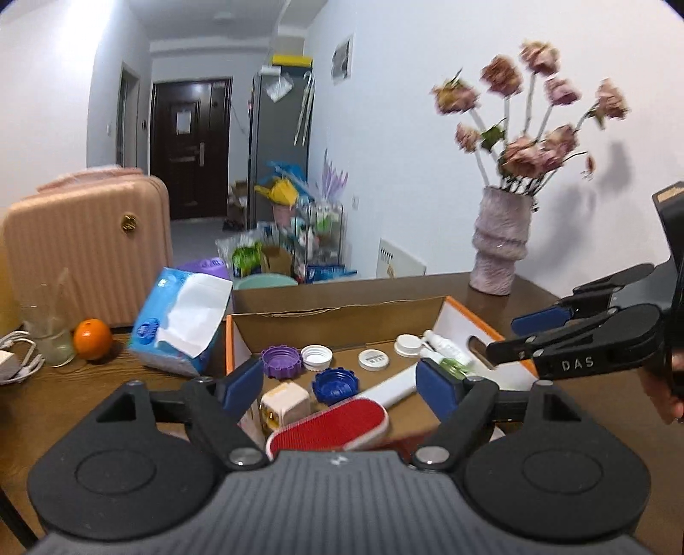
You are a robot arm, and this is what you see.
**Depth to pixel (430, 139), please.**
121.9 centimetres

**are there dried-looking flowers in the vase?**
yes, there are some dried-looking pink flowers in it.

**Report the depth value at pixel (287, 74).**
254.6 centimetres

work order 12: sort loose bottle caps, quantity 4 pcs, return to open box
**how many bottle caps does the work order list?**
4 pcs

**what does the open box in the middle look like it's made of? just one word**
cardboard

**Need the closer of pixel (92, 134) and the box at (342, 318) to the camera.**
The box at (342, 318)

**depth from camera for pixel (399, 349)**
45.2 centimetres

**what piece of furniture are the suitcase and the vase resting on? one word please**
table

